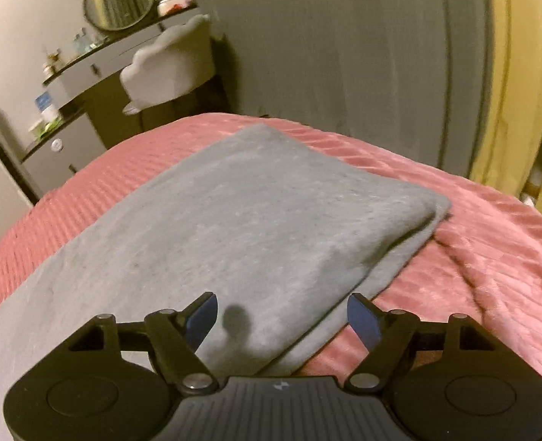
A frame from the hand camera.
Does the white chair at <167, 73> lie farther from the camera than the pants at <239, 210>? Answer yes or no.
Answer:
yes
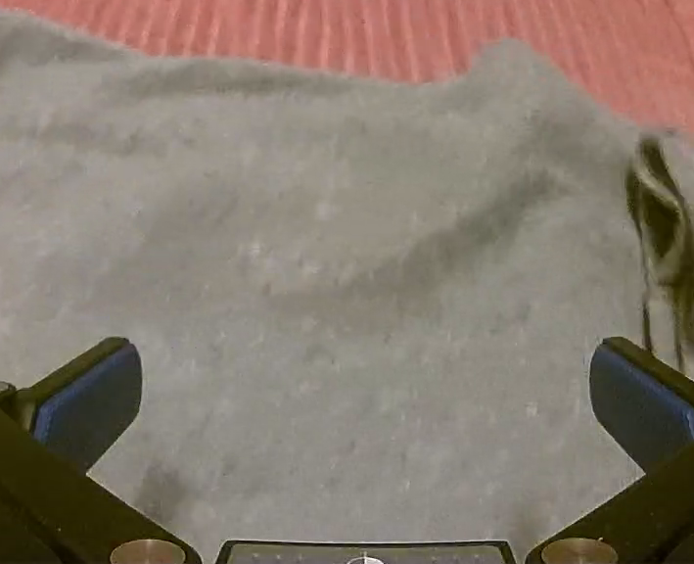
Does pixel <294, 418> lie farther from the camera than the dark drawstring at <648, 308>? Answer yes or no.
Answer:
no
